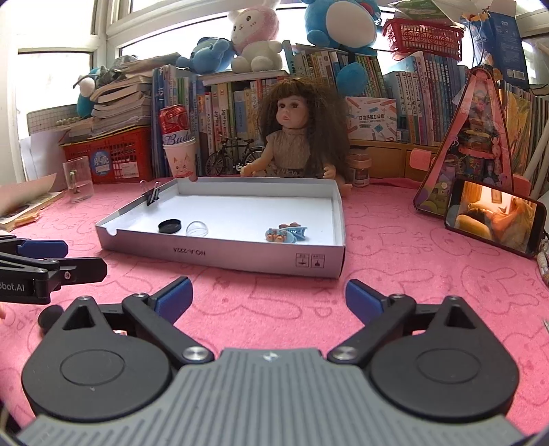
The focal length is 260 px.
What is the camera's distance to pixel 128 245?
0.894 ft

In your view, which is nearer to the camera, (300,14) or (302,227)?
(302,227)

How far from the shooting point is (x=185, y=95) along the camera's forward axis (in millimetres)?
575

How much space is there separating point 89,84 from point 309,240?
80.0 cm

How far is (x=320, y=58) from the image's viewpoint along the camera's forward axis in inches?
20.74

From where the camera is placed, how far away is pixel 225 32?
25.78 inches

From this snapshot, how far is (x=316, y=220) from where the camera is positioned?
35.7 cm

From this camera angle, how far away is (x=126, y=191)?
546 millimetres

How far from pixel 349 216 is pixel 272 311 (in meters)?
0.219

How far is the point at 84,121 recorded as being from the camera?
555 mm

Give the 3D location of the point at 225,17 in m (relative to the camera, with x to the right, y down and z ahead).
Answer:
(-0.152, -0.658, 0.636)

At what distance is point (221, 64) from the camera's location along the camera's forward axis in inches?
23.82

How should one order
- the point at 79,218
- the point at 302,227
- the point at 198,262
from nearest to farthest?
the point at 198,262 < the point at 302,227 < the point at 79,218

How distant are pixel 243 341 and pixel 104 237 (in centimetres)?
23.1

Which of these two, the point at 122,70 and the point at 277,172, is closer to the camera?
the point at 277,172

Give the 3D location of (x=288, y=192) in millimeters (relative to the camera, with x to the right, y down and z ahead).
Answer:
(30, -46, 446)

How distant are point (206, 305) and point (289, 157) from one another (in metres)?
0.362

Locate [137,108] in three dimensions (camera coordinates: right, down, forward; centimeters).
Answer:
(-34.8, -28.5, 55.1)

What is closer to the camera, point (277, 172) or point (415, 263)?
point (415, 263)

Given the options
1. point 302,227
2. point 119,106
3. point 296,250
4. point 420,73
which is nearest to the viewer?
point 296,250

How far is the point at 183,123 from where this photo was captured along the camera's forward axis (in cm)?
52.8

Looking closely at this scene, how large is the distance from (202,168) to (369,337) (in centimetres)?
63.4

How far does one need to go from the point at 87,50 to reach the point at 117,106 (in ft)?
1.569
